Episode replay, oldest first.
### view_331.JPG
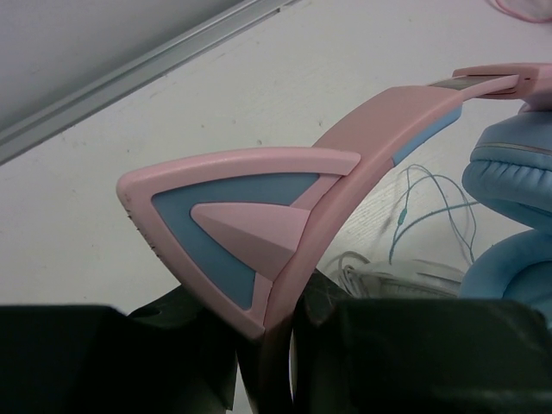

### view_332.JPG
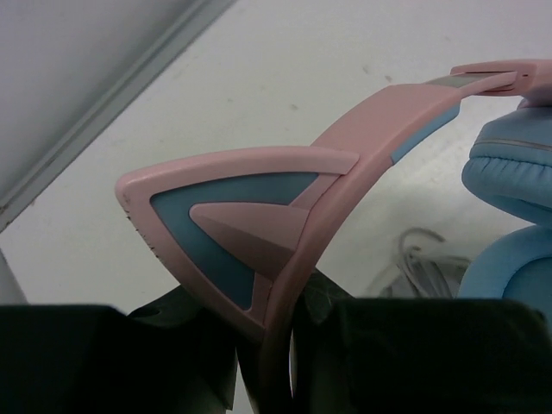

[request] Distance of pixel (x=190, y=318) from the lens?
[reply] ~0.065 metres
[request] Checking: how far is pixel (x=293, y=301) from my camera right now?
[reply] ~0.081 metres
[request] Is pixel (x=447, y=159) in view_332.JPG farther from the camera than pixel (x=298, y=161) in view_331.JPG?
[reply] yes
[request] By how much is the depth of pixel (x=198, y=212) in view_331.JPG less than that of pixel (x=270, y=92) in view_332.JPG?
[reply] 0.332 metres
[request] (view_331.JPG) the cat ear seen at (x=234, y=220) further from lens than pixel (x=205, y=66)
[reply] no
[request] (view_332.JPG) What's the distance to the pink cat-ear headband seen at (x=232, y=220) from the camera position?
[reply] ~0.072 metres
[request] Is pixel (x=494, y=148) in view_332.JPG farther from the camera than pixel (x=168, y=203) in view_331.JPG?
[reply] yes
